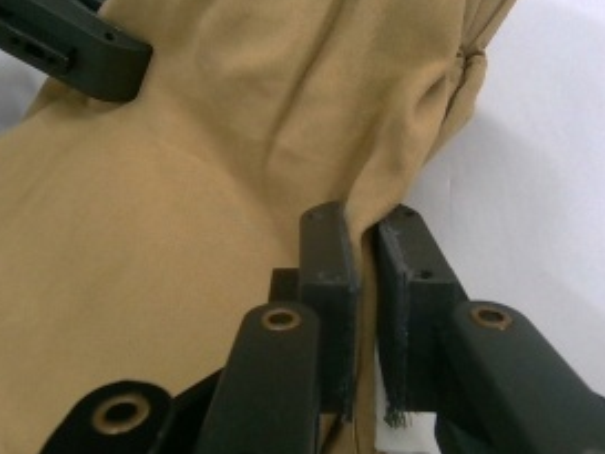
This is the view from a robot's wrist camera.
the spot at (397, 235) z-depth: 86 mm.
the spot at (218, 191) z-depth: 131 mm.
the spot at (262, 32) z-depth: 103 mm.
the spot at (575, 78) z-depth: 173 mm.
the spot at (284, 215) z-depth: 117 mm.
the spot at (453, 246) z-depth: 148 mm.
